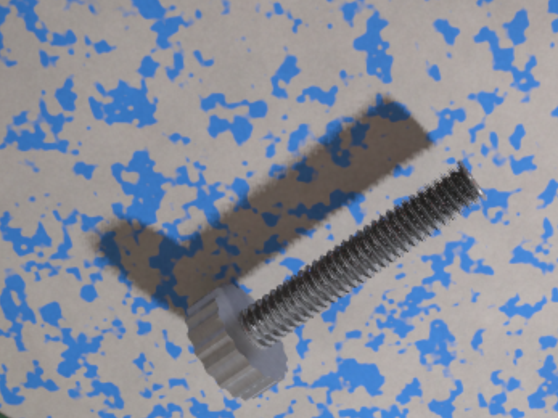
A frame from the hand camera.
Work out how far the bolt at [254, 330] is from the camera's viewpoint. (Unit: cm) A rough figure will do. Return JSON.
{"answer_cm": 23}
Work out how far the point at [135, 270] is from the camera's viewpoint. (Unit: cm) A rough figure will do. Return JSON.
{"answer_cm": 25}
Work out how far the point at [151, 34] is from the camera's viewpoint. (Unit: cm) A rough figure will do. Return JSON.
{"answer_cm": 22}
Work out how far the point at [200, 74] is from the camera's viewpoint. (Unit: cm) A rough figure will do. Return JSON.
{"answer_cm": 23}
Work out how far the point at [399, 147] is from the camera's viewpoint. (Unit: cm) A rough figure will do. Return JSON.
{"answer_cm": 23}
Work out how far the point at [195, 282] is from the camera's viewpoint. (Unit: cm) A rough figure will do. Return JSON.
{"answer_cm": 25}
